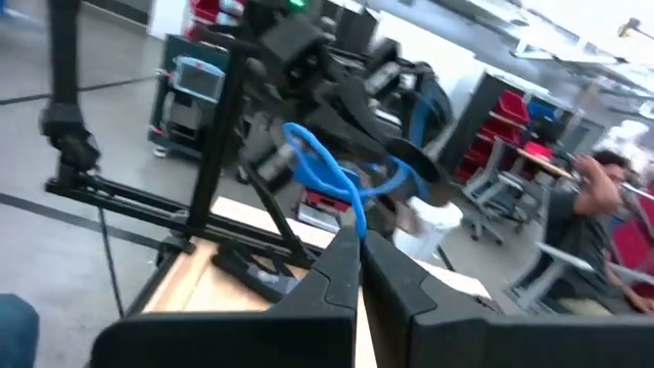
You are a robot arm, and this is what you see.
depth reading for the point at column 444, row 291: 6.4 cm
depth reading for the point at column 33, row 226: 149.5 cm
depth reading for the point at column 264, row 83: 32.2 cm
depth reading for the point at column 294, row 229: 81.3 cm
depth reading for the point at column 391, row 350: 6.8 cm
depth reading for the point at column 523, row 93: 442.8 cm
